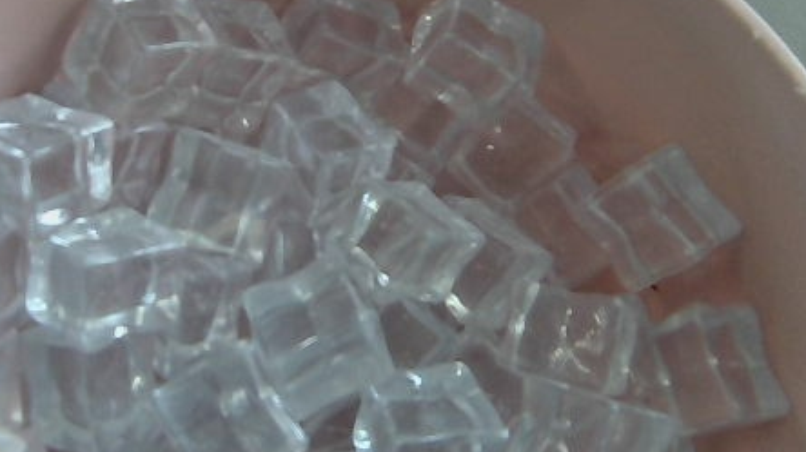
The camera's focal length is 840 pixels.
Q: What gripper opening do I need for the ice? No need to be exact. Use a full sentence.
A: The ice has a width of 26 millimeters.
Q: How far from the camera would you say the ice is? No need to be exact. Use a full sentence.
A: The distance between the lens and the ice is 177 millimeters.
